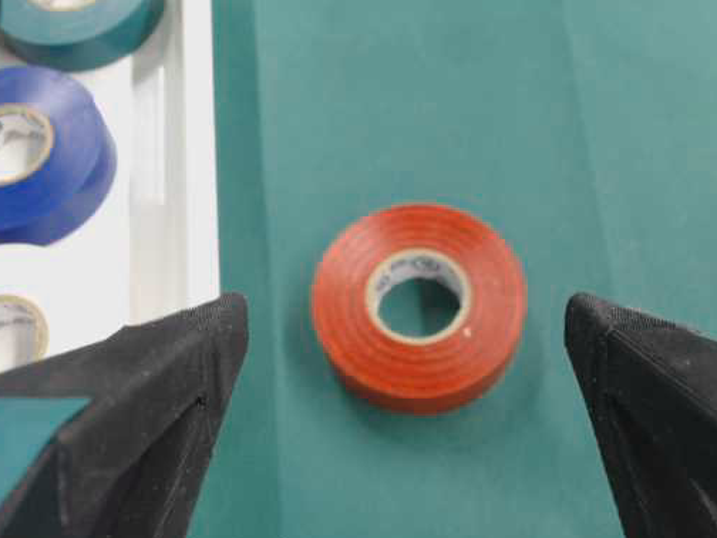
Estimate the camera's range to the spot at (666, 113).
=> Depth: 364 mm.
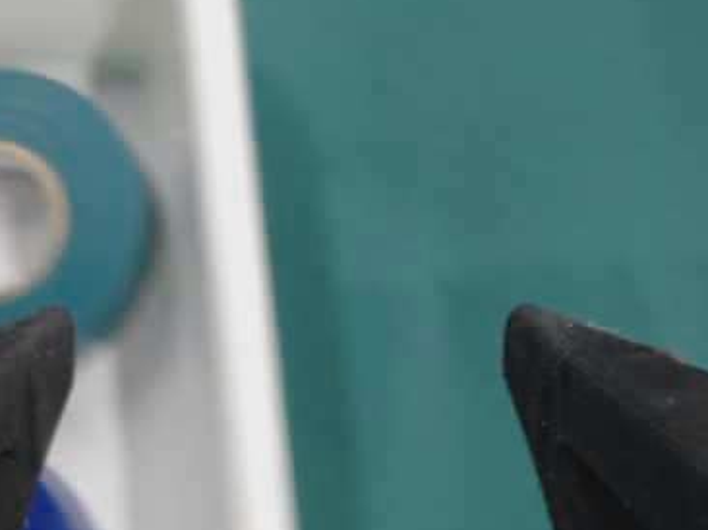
Estimate the camera's range to the spot at (302, 151).
=> Depth: 286 mm.
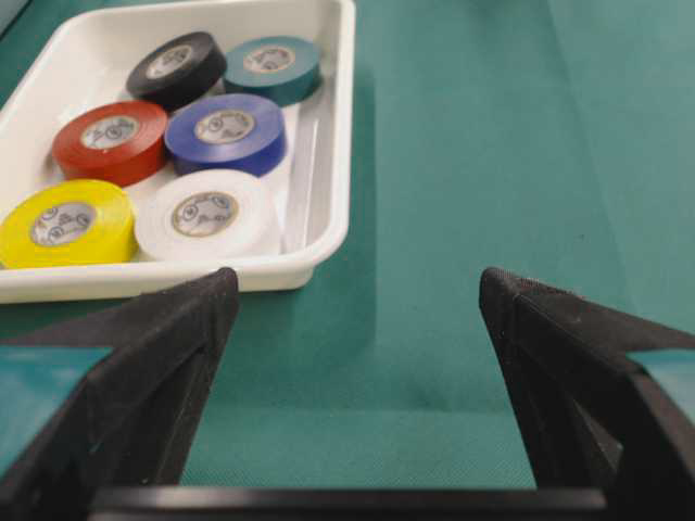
Estimate the camera's range to the spot at (610, 154).
=> Depth: 411 mm.
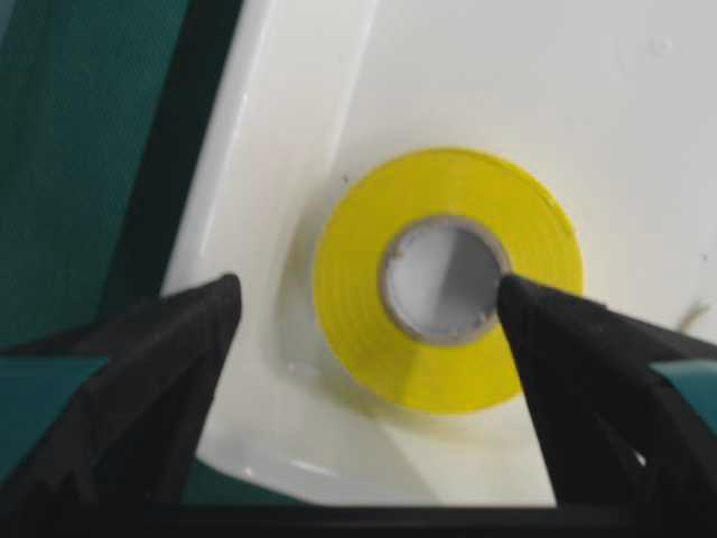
Estimate the camera's range to the spot at (570, 241).
=> Depth: 190 mm.
